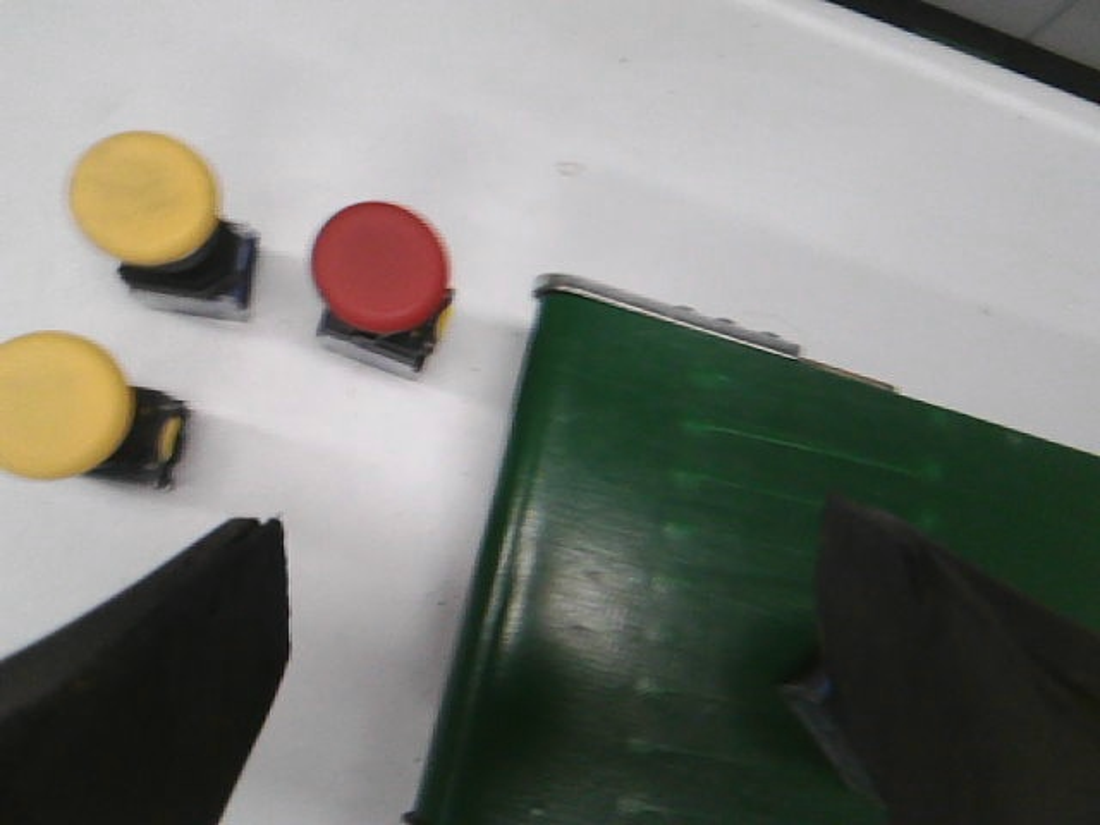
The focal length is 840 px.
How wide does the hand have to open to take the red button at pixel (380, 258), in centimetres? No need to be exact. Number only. 4
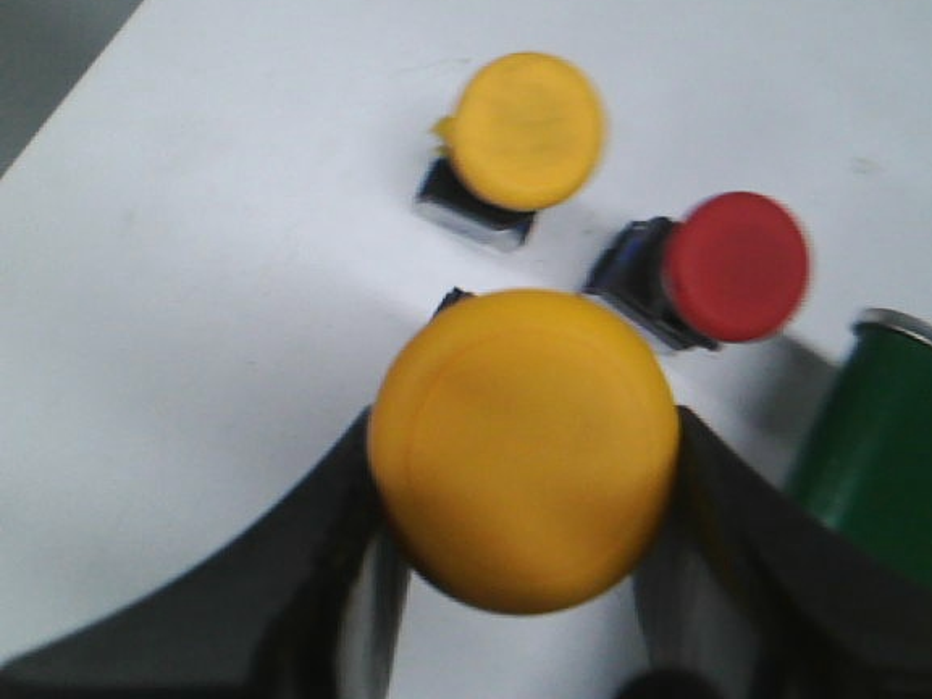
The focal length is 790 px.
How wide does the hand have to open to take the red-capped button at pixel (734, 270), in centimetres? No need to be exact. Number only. 4
